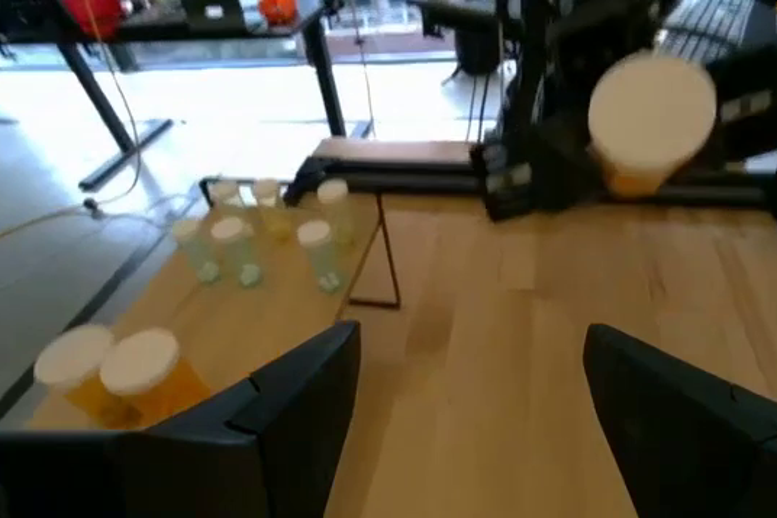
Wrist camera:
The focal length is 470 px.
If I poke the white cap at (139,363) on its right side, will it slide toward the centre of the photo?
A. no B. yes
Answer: A.
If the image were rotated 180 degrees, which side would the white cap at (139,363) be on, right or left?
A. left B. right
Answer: B.
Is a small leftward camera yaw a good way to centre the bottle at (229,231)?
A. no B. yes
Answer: B.
